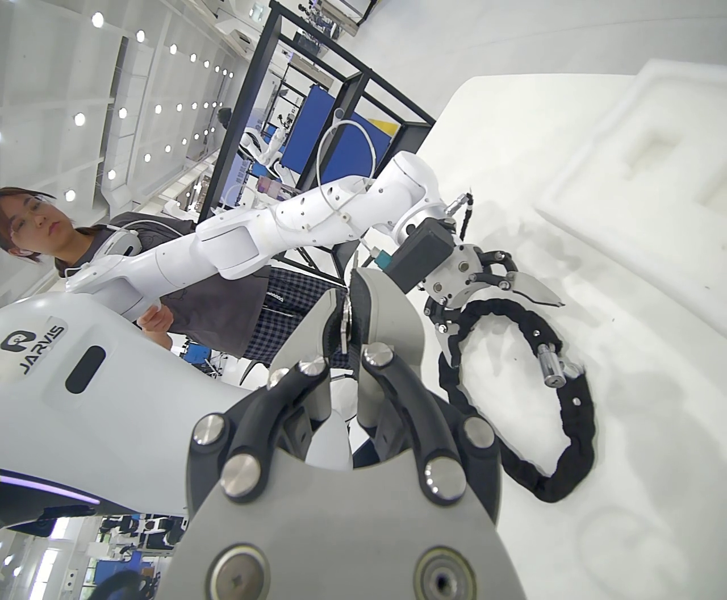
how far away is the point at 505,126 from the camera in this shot around 467 millimetres
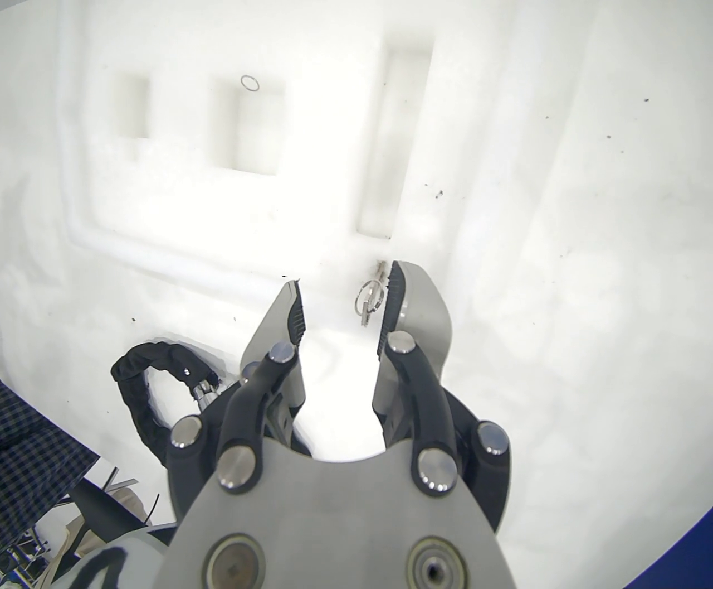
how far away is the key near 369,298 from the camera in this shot around 146 millimetres
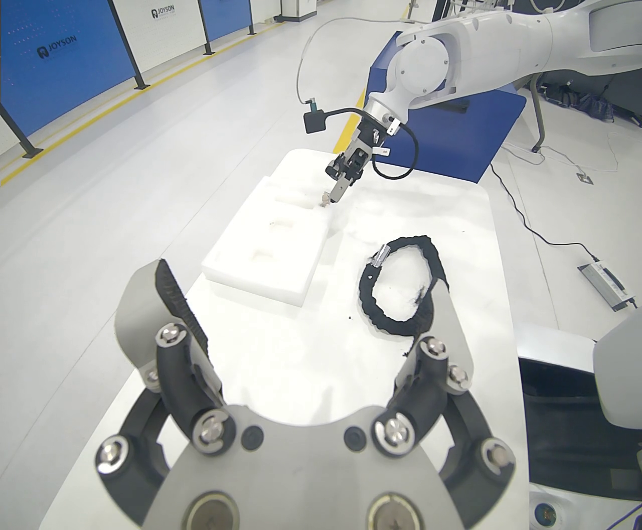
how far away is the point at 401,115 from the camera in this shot around 382 millimetres
